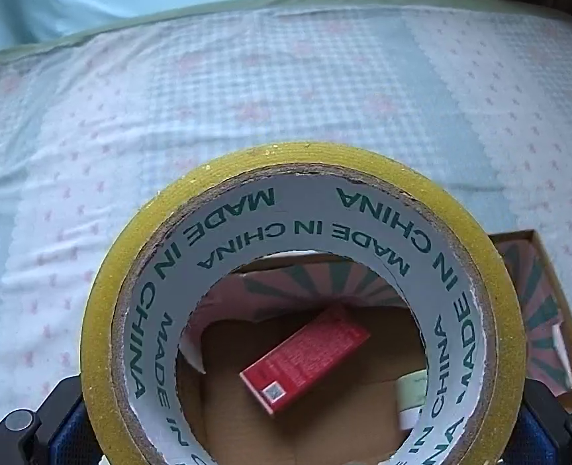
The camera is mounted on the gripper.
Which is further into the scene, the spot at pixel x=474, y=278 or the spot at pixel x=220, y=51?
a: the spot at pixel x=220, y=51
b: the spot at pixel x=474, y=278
a

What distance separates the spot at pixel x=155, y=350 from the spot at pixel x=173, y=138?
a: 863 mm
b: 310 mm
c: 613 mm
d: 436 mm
d

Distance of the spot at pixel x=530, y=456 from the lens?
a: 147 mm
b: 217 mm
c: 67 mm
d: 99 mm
c

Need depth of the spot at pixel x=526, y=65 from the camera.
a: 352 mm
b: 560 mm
b

